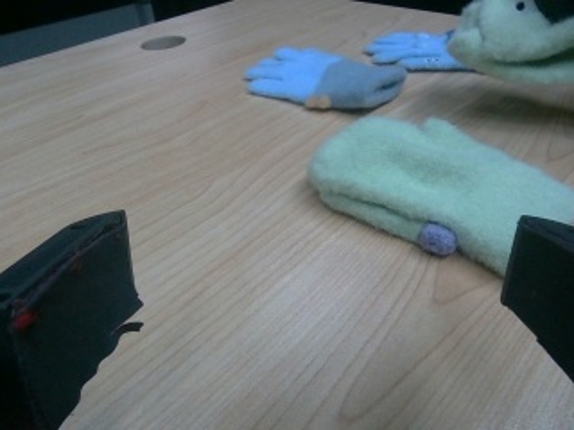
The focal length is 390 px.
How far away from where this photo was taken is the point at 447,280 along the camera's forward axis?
0.521 ft

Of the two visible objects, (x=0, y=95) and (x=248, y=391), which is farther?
(x=0, y=95)

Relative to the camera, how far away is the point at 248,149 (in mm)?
245

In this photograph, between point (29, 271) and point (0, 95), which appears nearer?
point (29, 271)

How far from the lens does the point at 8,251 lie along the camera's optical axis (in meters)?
0.186

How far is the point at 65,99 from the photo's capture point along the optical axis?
326mm

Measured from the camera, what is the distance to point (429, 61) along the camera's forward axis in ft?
1.045

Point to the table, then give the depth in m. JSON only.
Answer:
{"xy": [567, 133], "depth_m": 0.239}

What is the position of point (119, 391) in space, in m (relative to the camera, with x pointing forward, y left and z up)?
(0.130, 0.057, -0.060)

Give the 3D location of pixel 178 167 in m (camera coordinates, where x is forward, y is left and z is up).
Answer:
(0.234, 0.065, 0.029)

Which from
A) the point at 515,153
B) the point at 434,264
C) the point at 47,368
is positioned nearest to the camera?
the point at 47,368

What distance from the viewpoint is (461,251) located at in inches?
6.51

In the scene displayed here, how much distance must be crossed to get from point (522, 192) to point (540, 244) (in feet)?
0.342

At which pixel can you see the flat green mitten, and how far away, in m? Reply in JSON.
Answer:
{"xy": [431, 189], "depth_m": 0.175}

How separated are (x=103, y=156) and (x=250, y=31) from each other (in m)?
0.269

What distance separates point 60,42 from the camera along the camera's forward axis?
55.79 inches

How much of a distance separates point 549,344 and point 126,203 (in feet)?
0.636

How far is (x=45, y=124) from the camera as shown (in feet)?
0.957

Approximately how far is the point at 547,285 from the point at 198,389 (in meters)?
0.106
